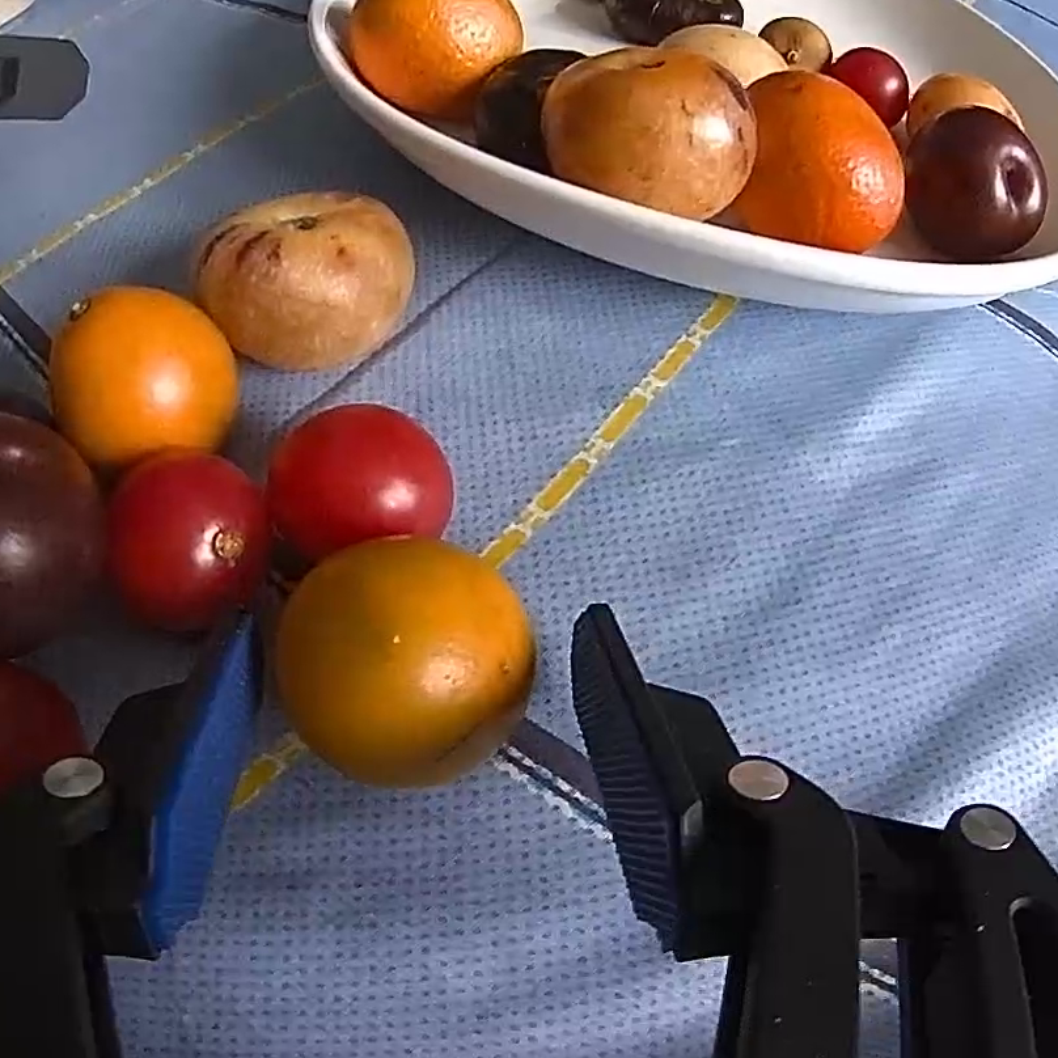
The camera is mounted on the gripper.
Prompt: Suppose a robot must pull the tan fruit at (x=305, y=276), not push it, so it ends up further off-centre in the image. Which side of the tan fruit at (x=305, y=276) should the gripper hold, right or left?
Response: left

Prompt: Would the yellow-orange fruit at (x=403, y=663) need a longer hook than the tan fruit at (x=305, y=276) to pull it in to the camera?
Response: no

